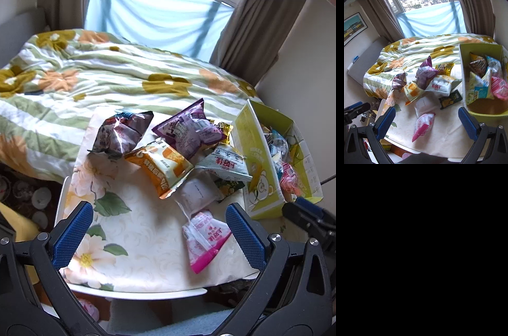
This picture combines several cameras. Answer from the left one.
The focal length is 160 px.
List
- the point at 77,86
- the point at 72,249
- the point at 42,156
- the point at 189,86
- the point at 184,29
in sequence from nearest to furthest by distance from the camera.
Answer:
the point at 72,249 < the point at 42,156 < the point at 77,86 < the point at 189,86 < the point at 184,29

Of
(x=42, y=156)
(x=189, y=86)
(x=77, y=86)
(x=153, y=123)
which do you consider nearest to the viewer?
(x=153, y=123)

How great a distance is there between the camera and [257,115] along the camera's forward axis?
0.425 meters

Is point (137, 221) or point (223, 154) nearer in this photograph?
point (137, 221)

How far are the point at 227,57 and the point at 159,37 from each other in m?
0.616

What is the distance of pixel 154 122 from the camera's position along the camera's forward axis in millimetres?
408

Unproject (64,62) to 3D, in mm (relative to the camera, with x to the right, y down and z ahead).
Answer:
(-650, -658, 682)

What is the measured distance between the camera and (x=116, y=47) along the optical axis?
798 millimetres

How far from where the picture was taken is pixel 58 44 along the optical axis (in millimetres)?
613

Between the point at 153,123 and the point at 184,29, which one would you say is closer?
the point at 153,123

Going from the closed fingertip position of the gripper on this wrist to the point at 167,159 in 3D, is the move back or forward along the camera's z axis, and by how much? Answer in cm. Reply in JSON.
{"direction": "forward", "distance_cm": 16.4}

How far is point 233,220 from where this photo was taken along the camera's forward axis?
104mm

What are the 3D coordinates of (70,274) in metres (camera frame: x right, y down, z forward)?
(-0.162, 0.187, 0.188)

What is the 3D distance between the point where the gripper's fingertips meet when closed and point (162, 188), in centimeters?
15.0

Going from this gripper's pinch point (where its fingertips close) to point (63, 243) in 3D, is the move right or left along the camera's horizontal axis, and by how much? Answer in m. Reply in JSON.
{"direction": "left", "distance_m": 0.050}

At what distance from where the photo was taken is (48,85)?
1.891 feet

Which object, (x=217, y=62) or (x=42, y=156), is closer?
(x=42, y=156)

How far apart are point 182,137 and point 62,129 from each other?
503mm

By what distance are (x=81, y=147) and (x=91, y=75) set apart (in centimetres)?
64.0

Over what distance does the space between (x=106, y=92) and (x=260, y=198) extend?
75.2 centimetres

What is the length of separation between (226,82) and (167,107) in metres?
0.594

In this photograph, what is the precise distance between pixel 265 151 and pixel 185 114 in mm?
204

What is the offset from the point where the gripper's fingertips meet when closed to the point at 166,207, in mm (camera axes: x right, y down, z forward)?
(3, 51, 180)

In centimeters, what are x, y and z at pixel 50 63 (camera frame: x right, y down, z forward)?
(-69.6, -61.2, 59.1)

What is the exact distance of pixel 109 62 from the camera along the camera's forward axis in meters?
0.742

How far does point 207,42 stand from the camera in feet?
3.584

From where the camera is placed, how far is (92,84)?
0.658 metres
